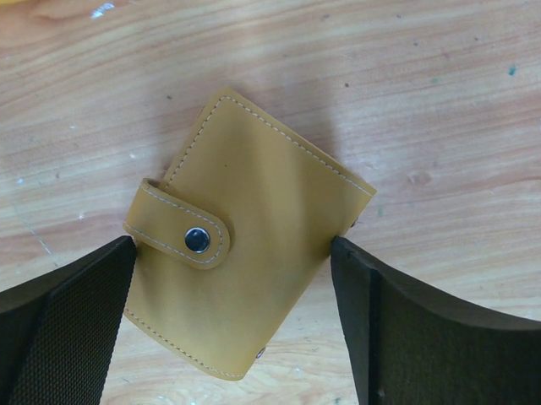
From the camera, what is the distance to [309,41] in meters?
0.140

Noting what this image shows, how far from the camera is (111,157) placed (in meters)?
0.149

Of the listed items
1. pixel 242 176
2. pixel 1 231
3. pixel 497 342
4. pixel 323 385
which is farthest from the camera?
pixel 323 385

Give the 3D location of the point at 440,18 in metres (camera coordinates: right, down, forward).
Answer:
(0.064, -0.069, 0.139)

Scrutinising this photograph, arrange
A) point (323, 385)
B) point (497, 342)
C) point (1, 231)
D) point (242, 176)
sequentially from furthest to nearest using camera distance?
point (323, 385)
point (1, 231)
point (242, 176)
point (497, 342)

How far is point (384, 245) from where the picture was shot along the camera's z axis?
162 millimetres

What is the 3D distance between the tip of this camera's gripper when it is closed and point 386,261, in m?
0.069

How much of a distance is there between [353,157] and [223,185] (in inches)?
2.18

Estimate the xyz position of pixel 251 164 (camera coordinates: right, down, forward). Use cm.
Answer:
(-0.7, -1.4, 13.4)

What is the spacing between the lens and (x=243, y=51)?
5.52 inches

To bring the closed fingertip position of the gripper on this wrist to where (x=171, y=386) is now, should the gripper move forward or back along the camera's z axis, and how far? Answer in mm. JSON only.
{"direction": "forward", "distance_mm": 31}

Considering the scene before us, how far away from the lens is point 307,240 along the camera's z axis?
0.465 feet

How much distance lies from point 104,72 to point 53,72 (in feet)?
0.069

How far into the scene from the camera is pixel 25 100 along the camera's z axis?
0.142 meters

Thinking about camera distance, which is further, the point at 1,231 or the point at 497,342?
the point at 1,231

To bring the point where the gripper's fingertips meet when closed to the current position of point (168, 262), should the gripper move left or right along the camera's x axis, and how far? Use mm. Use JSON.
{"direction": "left", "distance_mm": 25}

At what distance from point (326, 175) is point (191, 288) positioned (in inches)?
2.72

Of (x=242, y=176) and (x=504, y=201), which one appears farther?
(x=504, y=201)

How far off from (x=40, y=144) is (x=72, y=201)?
27mm

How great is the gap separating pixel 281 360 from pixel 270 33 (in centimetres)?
14.6

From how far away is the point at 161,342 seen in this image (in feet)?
0.490

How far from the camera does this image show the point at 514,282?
0.550 feet

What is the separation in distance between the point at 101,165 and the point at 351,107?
0.106m

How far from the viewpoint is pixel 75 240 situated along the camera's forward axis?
158 millimetres

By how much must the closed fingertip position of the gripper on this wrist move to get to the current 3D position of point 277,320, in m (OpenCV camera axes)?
(0.018, 0.030, 0.001)

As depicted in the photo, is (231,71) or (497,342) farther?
(231,71)

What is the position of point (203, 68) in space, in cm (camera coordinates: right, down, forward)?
(-2.7, -5.3, 14.1)
